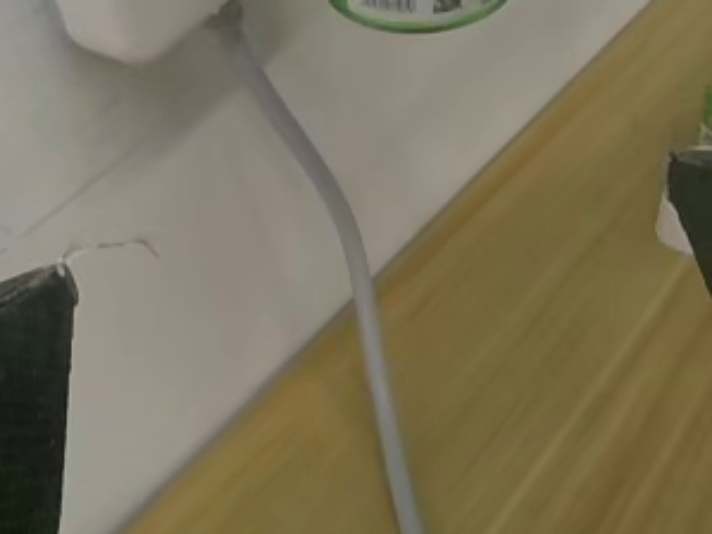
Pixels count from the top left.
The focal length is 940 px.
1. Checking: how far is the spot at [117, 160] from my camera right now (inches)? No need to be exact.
10 in
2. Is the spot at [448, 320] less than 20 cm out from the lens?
No
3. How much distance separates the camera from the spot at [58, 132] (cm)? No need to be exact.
23 cm
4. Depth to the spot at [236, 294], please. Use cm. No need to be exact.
32 cm
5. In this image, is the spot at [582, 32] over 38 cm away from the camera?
Yes
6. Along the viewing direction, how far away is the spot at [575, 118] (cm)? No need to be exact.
47 cm
